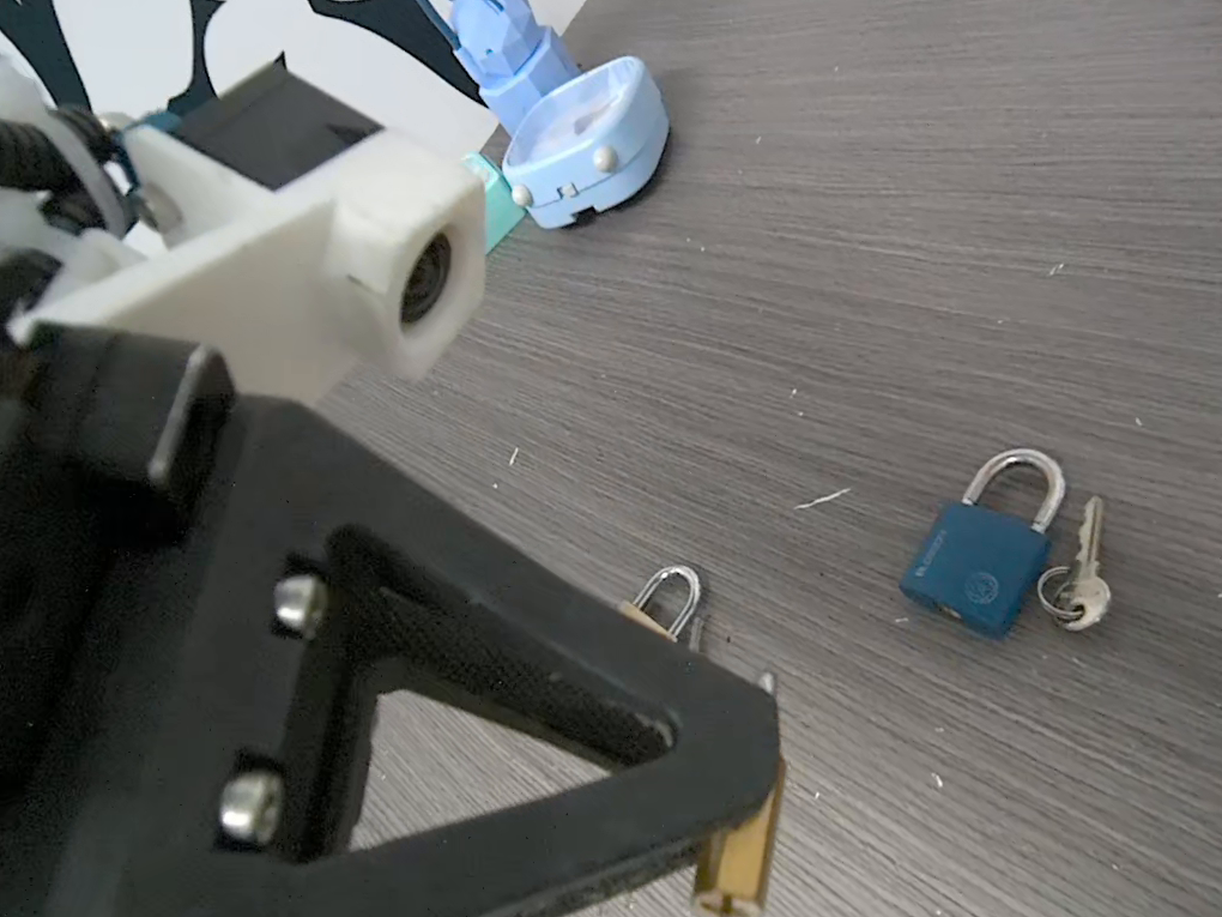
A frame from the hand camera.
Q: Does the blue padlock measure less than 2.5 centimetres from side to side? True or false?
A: false
